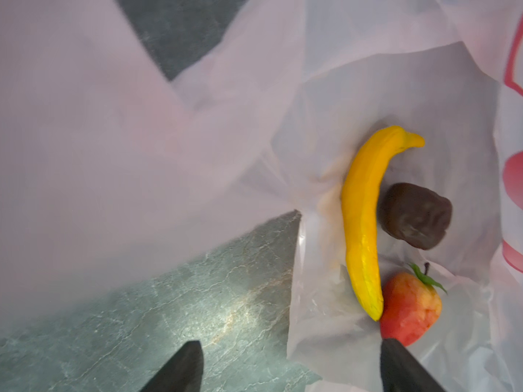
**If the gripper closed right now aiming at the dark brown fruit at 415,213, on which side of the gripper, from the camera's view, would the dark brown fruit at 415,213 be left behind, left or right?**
Right

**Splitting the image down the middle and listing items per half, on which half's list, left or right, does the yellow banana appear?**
Right

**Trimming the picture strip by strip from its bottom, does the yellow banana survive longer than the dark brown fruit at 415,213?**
Yes

